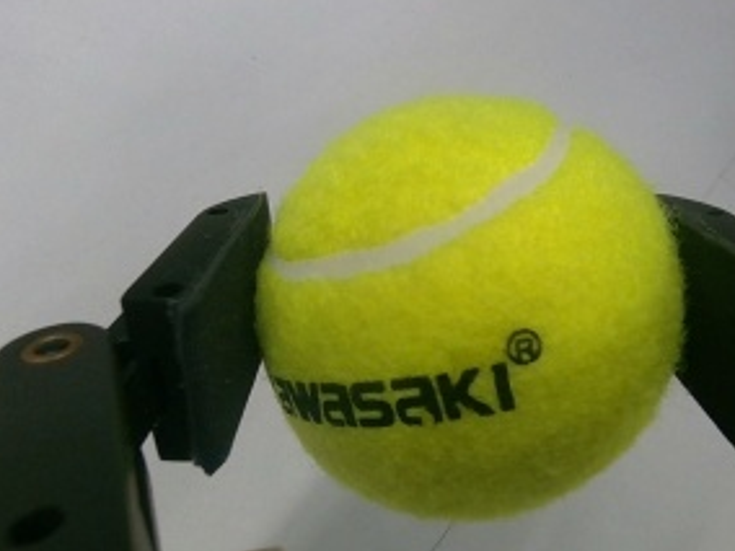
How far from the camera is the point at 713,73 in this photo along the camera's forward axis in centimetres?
26.4

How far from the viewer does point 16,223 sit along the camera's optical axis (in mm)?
224

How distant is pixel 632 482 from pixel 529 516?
0.136 ft

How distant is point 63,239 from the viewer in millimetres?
222

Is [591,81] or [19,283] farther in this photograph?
[591,81]

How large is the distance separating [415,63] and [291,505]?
193mm

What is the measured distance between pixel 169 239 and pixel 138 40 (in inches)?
3.85

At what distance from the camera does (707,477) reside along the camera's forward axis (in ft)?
0.65

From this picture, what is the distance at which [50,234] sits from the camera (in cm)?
22.3

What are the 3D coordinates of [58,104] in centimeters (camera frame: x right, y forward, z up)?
(-12.6, 24.3, 7.0)

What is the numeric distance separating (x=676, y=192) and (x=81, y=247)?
0.25 m

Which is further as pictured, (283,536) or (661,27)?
(661,27)

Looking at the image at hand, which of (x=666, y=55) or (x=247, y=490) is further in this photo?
(x=666, y=55)

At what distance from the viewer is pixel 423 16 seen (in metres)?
0.27

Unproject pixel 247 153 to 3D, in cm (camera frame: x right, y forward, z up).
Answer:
(-4.9, 23.7, 5.0)

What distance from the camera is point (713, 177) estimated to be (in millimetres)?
243

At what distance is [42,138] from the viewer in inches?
9.33

